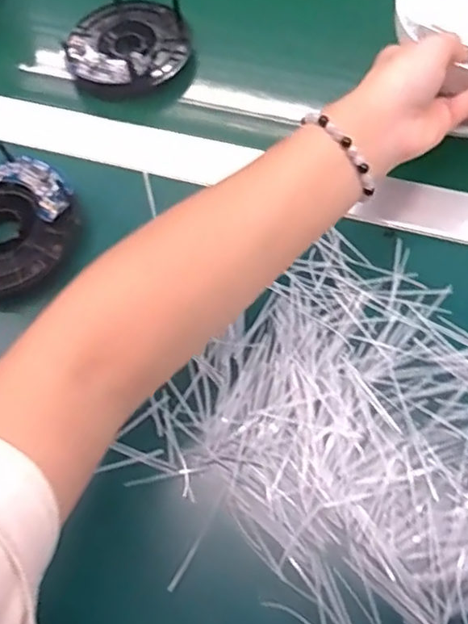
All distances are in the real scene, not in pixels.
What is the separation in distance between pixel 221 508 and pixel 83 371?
12.3 centimetres

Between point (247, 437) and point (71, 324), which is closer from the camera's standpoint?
point (71, 324)

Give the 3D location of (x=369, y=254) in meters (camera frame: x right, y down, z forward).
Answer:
(0.088, -0.038, 0.381)

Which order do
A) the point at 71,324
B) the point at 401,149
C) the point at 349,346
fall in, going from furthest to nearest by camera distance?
the point at 349,346
the point at 401,149
the point at 71,324

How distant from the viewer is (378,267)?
37.6cm

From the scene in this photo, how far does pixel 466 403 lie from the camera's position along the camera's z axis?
1.109ft

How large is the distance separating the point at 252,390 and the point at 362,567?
0.106 meters

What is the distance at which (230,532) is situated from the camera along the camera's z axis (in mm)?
325

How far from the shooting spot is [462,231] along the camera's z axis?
412 mm

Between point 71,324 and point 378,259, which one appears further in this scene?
point 378,259

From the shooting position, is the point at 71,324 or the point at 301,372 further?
the point at 301,372

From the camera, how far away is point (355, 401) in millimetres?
343

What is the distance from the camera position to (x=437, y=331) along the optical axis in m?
0.358

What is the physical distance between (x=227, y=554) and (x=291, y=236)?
167 mm

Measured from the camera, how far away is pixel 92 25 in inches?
18.74

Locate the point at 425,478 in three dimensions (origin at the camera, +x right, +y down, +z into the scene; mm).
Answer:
(102, 87, 325)

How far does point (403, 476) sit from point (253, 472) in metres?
0.080

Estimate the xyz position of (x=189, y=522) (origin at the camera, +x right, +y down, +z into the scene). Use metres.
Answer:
(-0.023, 0.109, 0.329)

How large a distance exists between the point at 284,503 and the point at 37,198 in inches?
9.56

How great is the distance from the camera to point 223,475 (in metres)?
0.336

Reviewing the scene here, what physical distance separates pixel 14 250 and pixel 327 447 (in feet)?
0.755

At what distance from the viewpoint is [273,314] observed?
37.0 centimetres

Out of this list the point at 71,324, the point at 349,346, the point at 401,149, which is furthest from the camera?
the point at 349,346
